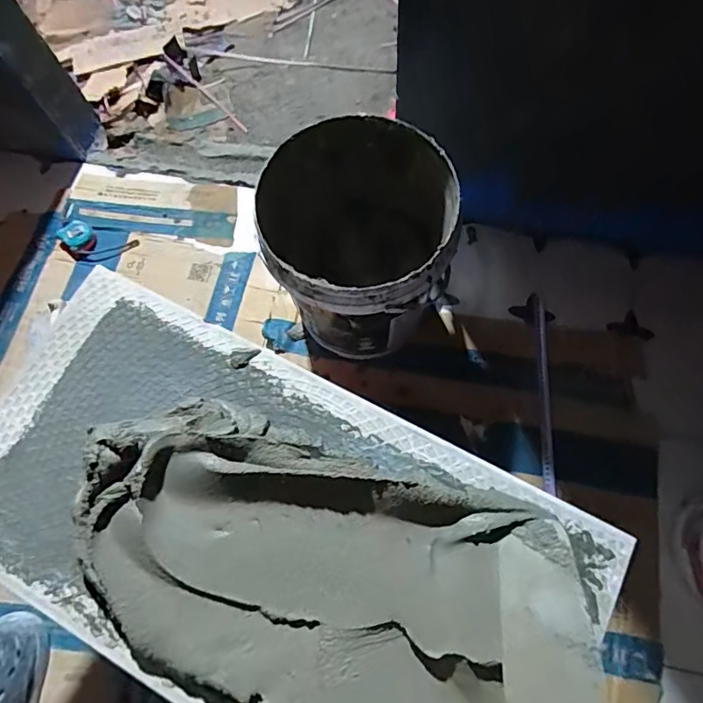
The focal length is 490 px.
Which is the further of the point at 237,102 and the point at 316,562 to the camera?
the point at 237,102

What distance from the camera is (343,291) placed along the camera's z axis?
2.234 feet

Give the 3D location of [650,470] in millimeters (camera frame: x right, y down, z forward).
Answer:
(572, 228, 937)

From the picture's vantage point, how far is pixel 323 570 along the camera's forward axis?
577 mm

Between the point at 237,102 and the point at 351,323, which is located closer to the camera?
the point at 351,323

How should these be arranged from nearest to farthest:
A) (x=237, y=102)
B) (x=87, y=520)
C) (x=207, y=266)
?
1. (x=87, y=520)
2. (x=207, y=266)
3. (x=237, y=102)

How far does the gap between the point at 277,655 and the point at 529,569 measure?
29.2 cm

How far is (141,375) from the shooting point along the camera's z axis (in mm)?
664

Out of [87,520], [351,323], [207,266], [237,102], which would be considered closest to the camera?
[87,520]

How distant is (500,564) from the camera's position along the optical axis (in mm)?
554

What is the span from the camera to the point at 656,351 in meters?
1.044

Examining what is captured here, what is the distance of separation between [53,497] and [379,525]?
40.8cm

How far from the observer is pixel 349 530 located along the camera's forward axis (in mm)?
592

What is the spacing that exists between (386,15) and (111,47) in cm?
77.5

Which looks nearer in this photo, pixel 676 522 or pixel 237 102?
pixel 676 522

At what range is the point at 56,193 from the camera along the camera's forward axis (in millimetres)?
1182

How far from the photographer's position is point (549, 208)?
1.030 meters

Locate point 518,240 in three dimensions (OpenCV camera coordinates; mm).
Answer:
(367, -246, 1081)

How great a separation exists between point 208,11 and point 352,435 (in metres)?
1.379

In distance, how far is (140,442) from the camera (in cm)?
58.8

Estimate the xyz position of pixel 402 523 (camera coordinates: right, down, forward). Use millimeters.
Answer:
(61, 206, 588)

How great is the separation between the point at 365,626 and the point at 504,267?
834 millimetres

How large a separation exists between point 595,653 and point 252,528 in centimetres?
38.6
